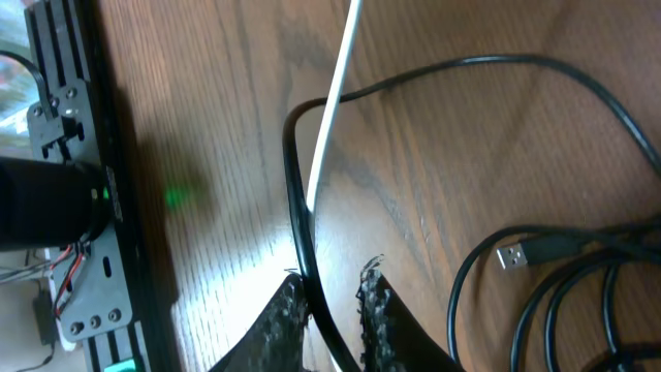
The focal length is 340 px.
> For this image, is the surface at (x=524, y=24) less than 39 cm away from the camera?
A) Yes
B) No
A
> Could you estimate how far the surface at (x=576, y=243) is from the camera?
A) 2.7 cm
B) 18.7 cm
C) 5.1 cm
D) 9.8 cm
B
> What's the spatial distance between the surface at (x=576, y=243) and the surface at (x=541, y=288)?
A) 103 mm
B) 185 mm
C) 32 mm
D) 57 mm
C
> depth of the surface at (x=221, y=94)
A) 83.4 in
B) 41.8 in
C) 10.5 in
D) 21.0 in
C
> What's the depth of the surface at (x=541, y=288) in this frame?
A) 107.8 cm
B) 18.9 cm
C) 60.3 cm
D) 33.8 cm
B
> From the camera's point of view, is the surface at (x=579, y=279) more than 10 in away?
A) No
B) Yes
A
